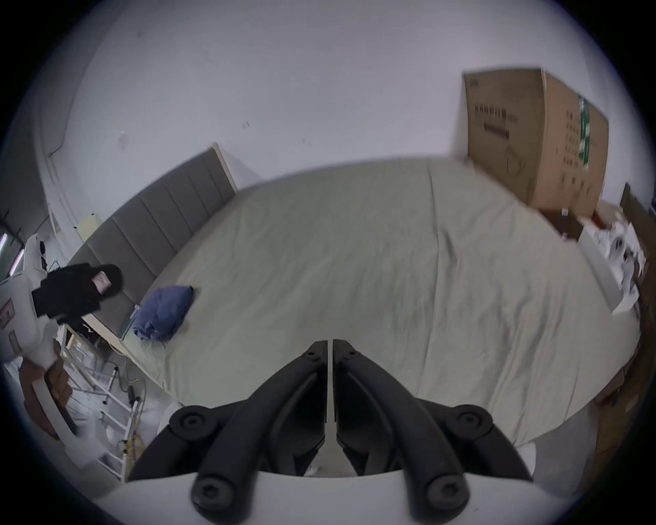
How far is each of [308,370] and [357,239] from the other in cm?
42.3

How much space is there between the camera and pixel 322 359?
8.8 centimetres

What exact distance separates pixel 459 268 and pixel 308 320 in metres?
0.32

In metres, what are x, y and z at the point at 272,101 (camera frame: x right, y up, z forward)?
(-0.306, 0.889, 0.797)

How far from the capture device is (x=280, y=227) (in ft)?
2.03

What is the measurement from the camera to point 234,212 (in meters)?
0.87

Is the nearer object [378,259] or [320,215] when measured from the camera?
[378,259]

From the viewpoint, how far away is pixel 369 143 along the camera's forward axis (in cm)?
91.0

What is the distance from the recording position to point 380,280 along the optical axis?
14.62 inches

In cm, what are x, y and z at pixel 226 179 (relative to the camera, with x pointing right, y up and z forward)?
(-66.9, 54.7, 109.6)

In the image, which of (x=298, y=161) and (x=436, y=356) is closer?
(x=436, y=356)

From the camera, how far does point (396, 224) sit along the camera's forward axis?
488 mm

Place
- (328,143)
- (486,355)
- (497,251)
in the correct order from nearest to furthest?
(486,355) < (497,251) < (328,143)

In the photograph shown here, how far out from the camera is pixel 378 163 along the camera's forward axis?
2.916ft

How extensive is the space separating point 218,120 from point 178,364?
51.54 inches

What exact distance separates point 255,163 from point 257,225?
0.67 meters

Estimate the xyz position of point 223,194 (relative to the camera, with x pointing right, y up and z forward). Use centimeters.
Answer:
(-66.5, 43.3, 106.9)

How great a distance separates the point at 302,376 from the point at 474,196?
726mm

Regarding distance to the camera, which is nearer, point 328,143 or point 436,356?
point 436,356

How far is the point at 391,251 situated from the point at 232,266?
43.8 centimetres

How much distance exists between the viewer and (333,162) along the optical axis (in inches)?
40.23

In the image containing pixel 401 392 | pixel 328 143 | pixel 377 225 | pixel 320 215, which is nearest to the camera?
pixel 401 392

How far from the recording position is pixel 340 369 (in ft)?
0.27
